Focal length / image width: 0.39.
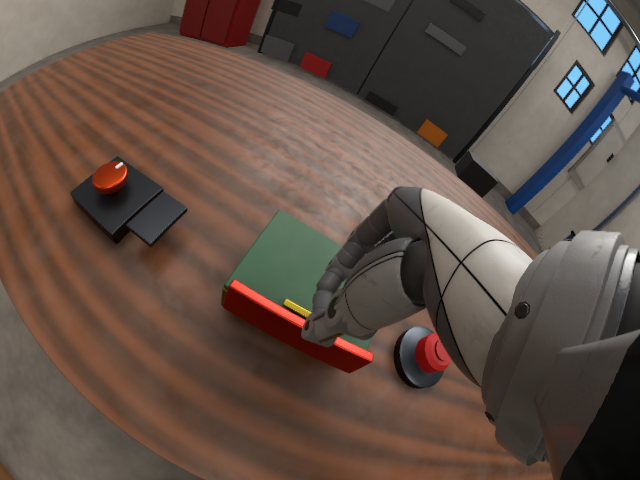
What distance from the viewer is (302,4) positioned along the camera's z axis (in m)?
2.725

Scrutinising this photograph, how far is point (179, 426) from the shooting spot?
0.550ft

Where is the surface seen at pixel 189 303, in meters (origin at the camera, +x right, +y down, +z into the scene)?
(-0.148, 0.072, 0.247)

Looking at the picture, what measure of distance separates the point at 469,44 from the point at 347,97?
7.225 feet

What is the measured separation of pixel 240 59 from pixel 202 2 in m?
4.396

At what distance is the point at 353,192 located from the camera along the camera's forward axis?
482 millimetres

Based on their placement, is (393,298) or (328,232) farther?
(328,232)

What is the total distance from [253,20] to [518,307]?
5395 mm

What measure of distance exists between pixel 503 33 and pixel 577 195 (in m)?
3.898

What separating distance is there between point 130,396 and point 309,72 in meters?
4.685

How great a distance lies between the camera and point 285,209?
385mm

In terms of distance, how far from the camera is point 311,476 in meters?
0.181

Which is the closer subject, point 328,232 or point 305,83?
point 328,232

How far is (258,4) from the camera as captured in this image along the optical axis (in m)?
2.951

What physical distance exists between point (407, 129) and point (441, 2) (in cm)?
230.5

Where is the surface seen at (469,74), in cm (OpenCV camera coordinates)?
(230.2, -254.9, 270.4)

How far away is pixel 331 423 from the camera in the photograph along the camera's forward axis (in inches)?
8.99

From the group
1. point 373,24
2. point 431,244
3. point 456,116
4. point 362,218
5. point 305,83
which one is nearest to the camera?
point 431,244

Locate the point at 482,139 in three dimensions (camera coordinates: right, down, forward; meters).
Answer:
(3.138, -1.941, 3.772)

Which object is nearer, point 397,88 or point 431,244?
point 431,244

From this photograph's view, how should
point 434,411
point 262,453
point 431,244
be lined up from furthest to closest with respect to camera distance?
point 434,411 > point 262,453 > point 431,244

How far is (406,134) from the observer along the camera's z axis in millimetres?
3518

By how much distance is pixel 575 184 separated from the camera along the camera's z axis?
3.226 meters
